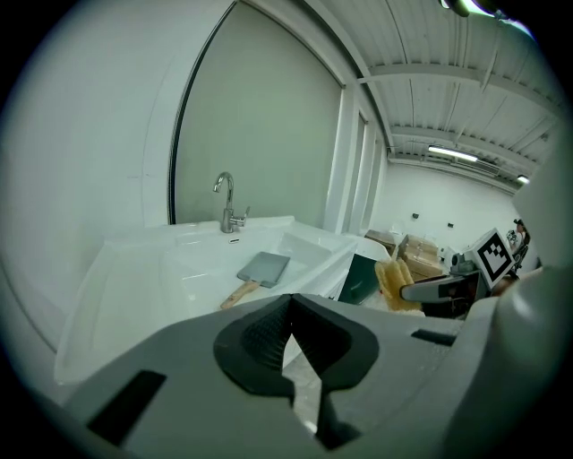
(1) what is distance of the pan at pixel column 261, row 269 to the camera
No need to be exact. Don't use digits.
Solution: Fifty-nine centimetres.
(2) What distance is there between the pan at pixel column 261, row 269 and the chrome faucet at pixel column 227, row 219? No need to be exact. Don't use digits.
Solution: Twenty-seven centimetres.
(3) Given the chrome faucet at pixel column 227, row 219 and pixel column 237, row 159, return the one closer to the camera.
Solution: The chrome faucet at pixel column 227, row 219.
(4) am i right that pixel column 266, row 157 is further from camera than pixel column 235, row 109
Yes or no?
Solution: Yes.
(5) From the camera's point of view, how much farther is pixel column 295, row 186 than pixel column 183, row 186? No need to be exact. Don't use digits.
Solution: Sixty-one centimetres.
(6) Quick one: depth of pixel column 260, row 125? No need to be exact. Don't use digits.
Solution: Seventy-five centimetres.
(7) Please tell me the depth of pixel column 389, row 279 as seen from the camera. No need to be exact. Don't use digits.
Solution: Nineteen centimetres.
